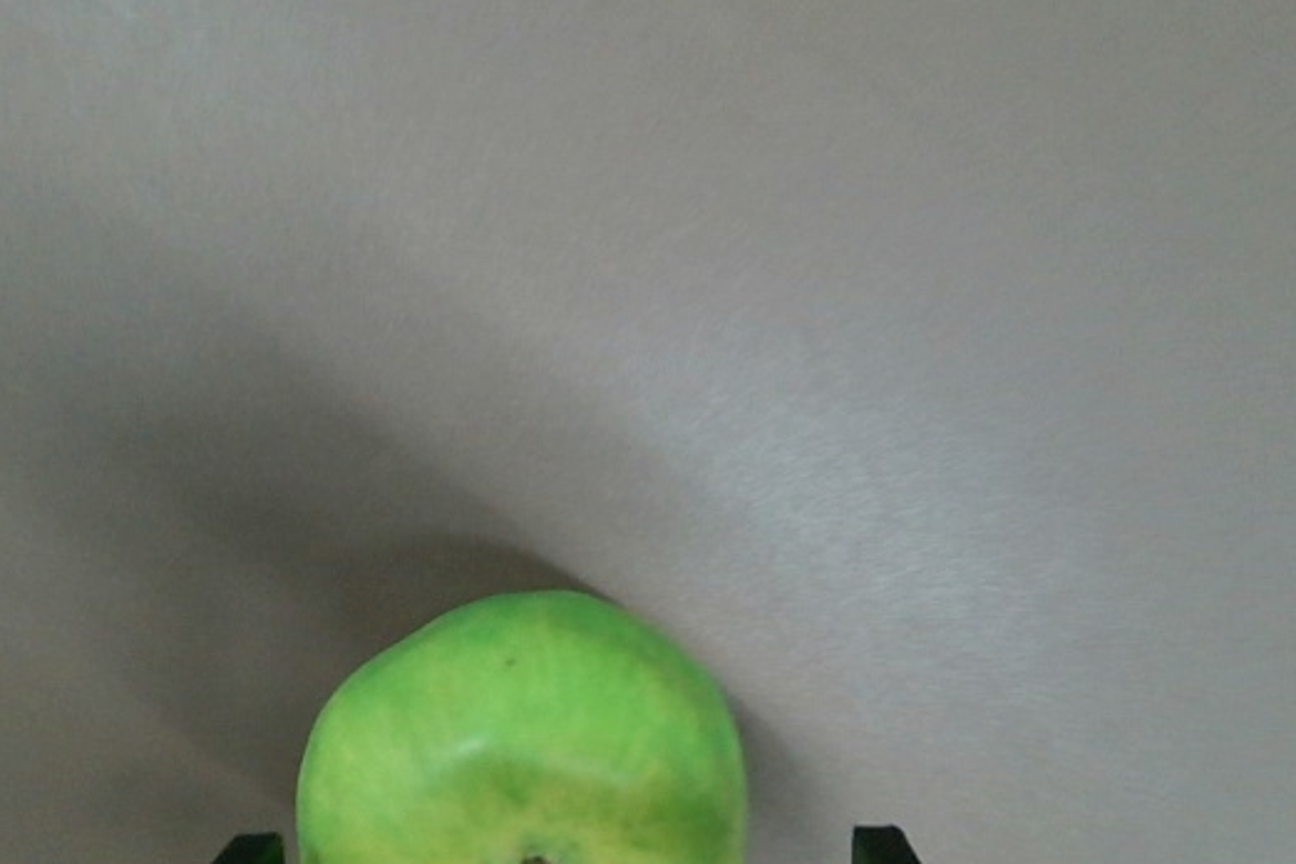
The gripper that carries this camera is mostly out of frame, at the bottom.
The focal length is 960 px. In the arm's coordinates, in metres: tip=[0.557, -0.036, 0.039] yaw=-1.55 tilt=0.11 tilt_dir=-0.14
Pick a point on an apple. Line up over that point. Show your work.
Apple: pixel (520, 785)
Where the gripper would land: (570, 847)
Offset right in the image: about -0.006 m
Offset up in the image: about 0.020 m
Image right, in the arm's axes = (cos(yaw), sin(yaw)) = (cos(-1.55), sin(-1.55)) = (0.021, -1.000)
Image up, in the arm's axes = (-sin(yaw), cos(yaw)) = (1.000, 0.021)
Move = offset right * image right + offset up * image up = -0.006 * (0.021, -1.000) + 0.020 * (1.000, 0.021) = (0.020, 0.006) m
Target = tip + move = (0.557, -0.036) + (0.020, 0.006) = (0.577, -0.030) m
Length of the move = sqrt(0.020^2 + 0.006^2) = 0.021 m
Already lined up (within 0.02 m)? 0.021 >= 0.02, so no
